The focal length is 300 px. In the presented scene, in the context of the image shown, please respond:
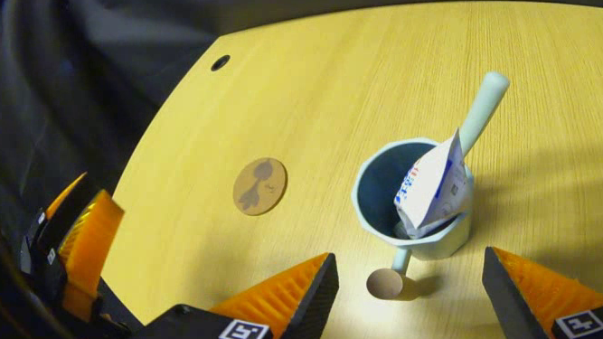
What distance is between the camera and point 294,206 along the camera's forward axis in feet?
1.097

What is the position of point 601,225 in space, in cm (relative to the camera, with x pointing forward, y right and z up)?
(15.0, 25.4, -7.3)

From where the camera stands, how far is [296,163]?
1.194ft

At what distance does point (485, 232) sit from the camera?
0.215 metres

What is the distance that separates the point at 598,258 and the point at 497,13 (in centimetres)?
44.3

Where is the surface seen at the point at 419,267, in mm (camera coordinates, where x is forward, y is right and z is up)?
(234, 98, -103)

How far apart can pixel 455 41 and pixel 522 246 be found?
33.5cm

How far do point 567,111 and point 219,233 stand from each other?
0.461 m

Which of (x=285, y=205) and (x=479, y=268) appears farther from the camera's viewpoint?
(x=285, y=205)

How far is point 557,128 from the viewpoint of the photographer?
21.2cm

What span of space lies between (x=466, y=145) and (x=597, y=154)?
0.645ft

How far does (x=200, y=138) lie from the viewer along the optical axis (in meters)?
0.507

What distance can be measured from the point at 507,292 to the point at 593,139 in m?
0.249

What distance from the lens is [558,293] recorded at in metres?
0.071

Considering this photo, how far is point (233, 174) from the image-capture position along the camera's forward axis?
0.412m

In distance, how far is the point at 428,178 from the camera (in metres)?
0.114

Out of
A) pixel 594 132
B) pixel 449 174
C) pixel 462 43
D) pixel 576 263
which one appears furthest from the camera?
pixel 462 43

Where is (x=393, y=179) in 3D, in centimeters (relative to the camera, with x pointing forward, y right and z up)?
(21.8, 7.1, -0.9)

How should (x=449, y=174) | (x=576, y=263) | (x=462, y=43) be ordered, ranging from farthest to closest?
(x=462, y=43), (x=576, y=263), (x=449, y=174)

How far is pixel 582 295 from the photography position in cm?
6.2

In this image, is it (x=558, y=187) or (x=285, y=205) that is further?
(x=285, y=205)

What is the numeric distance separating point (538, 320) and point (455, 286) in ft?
0.546
